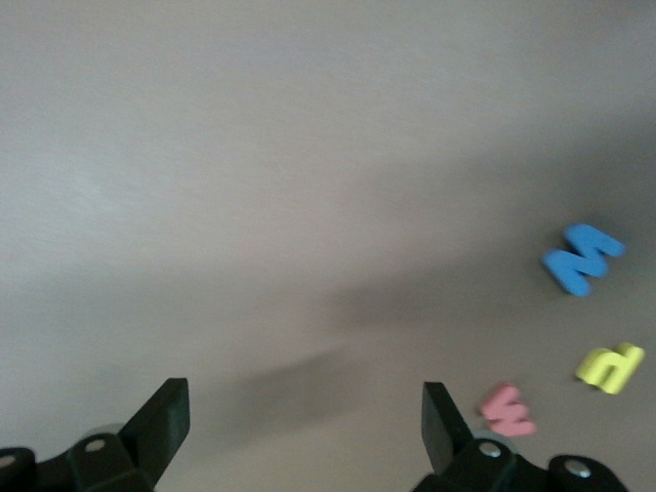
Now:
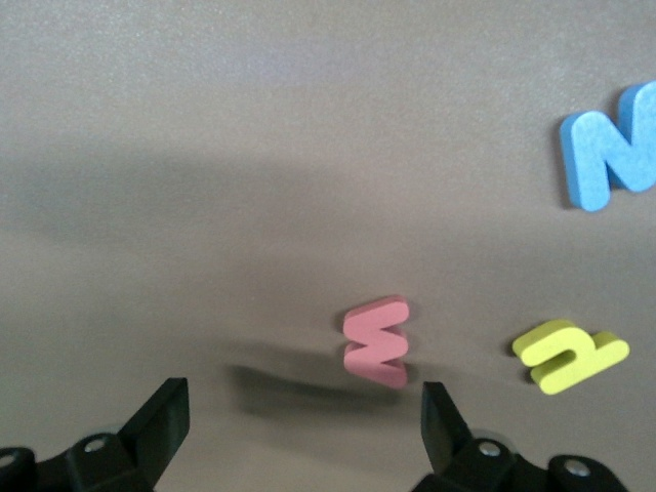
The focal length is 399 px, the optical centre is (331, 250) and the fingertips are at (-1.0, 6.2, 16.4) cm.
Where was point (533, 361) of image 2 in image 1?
[592, 380]
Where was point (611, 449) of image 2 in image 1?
out of view
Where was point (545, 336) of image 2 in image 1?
[592, 363]
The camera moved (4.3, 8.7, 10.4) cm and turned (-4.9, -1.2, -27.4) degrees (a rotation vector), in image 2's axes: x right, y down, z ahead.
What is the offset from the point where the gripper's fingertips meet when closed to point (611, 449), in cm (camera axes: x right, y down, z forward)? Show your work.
Match in image 1: out of view, so can't triangulate
Depth by eye ≈ 16.2 cm
Right of the camera ≈ 11.5 cm
Down from the camera ≈ 8.2 cm
From the fingertips = (right, down, depth) - fingertips = (11.5, 8.2, 16.2) - (-1.0, 6.2, 16.4) = (12.5, 2.0, -0.2) cm
If I closed now, would that point be between the fingertips? no
